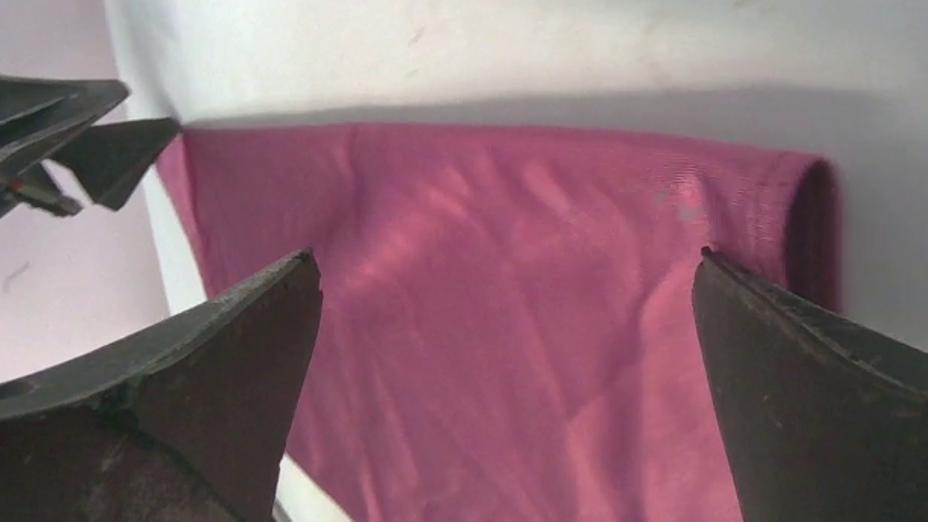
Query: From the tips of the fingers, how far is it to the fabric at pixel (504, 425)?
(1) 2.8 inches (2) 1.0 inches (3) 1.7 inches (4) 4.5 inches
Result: (4) 4.5 inches
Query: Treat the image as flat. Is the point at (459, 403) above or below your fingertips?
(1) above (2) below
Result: (2) below
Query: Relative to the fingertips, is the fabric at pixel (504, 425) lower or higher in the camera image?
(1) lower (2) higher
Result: (1) lower
